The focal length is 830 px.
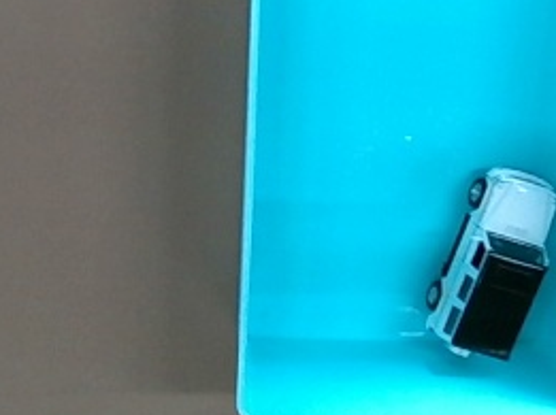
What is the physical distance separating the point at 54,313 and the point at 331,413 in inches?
8.20

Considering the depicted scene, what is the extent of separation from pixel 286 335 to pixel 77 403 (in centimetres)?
16.4

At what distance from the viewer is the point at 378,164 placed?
0.59 metres

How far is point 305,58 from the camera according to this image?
1.851 feet

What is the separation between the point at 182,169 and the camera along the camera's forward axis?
22.63 inches

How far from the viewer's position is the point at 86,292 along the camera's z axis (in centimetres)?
59.2

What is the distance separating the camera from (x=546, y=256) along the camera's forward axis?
632 mm

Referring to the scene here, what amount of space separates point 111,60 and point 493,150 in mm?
273

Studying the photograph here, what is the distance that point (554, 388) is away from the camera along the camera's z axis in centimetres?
60.7

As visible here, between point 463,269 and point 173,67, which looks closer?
point 173,67

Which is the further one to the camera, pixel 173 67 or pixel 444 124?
pixel 444 124

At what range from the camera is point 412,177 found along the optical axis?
0.60m

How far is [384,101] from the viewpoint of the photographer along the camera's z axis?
581 millimetres

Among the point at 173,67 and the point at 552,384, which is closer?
the point at 173,67

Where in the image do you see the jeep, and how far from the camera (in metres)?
[493,264], 0.577 metres

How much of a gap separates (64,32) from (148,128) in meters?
0.09

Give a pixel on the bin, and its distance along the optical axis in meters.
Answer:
(384, 52), 0.571 meters

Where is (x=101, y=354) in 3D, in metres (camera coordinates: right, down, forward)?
(-0.131, 0.108, 0.607)

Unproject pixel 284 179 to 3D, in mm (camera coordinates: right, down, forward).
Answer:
(3, -20, 588)
